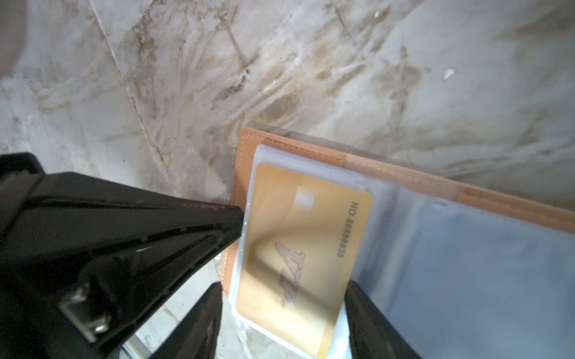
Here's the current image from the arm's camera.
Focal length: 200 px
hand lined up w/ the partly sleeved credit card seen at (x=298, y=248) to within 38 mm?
yes

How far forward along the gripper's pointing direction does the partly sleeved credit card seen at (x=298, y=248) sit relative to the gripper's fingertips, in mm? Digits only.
8

